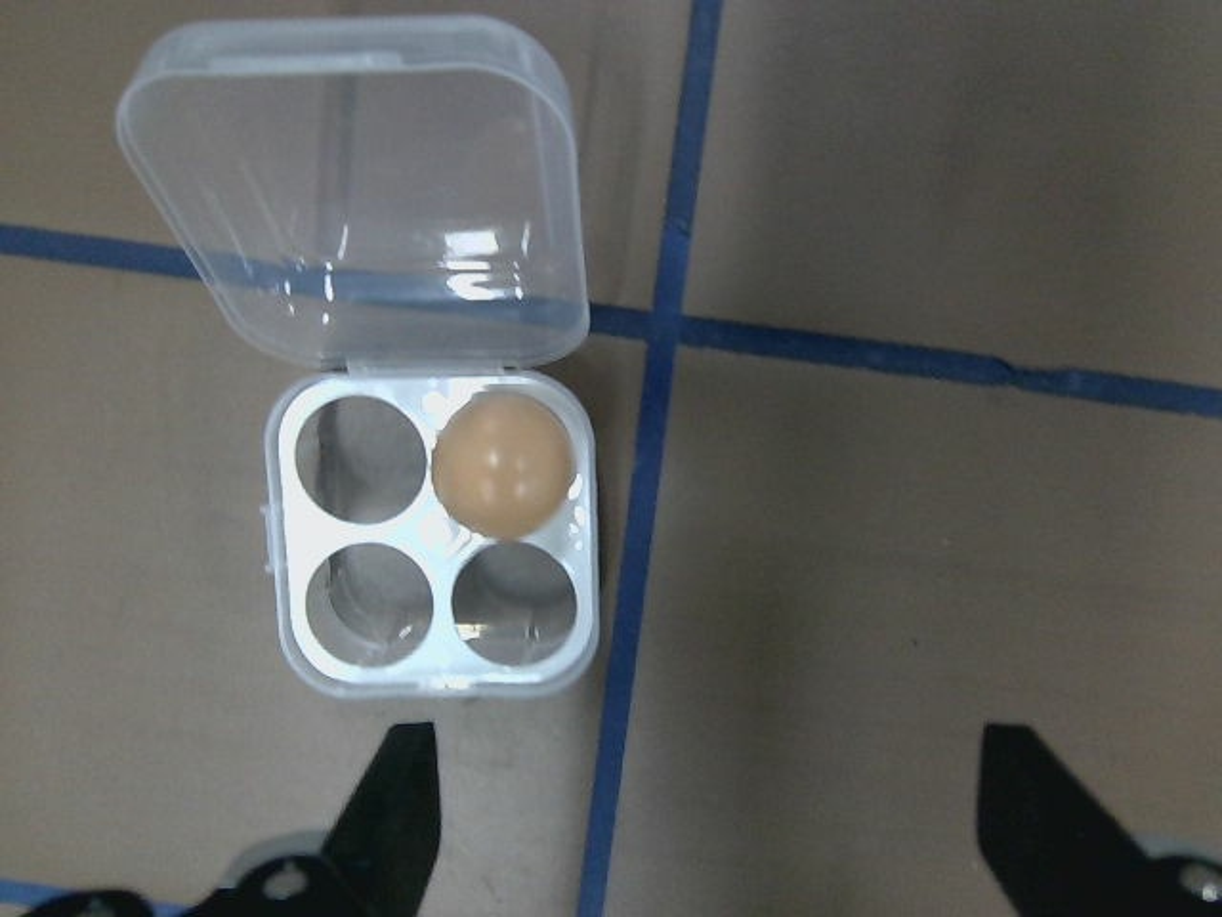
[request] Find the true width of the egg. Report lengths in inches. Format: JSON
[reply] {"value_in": 1.6}
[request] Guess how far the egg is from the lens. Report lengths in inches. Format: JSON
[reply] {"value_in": 9.8}
